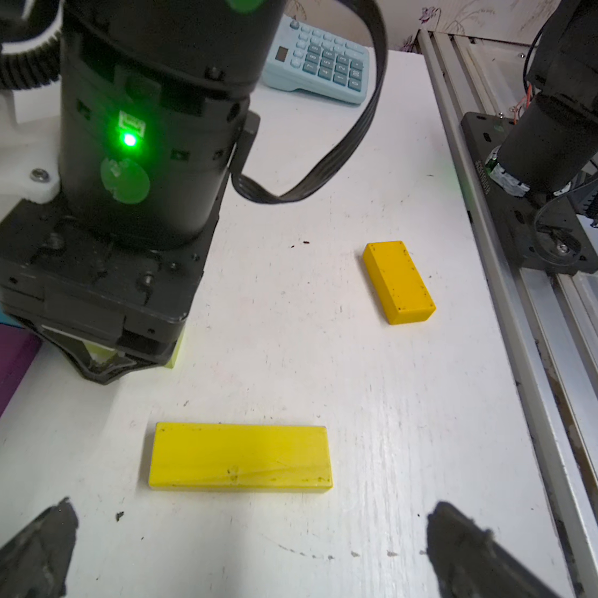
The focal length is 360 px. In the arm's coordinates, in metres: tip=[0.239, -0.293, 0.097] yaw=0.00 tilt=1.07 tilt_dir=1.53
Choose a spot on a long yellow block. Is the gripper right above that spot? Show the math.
Long yellow block: at (239, 458)
Where the gripper would land: (238, 547)
Gap right in the image ≈ -0.001 m
Gap up in the image ≈ 0.036 m
Image right, in the arm's axes = (cos(yaw), sin(yaw)) = (cos(0.00), sin(0.00)) = (1.000, 0.000)
Image up, in the arm's axes = (-sin(yaw), cos(yaw)) = (0.000, 1.000)
Move = gap right · image right + gap up · image up = -0.001 · (1.000, 0.000) + 0.036 · (0.000, 1.000) = (-0.001, 0.036) m
Target = tip + move = (0.239, -0.293) + (-0.001, 0.036) = (0.238, -0.257) m
Distance to move = √((-0.001)² + 0.036²) = 0.036 m
Lined up (within 0.02 m)? 0.036 ≥ 0.02, so no
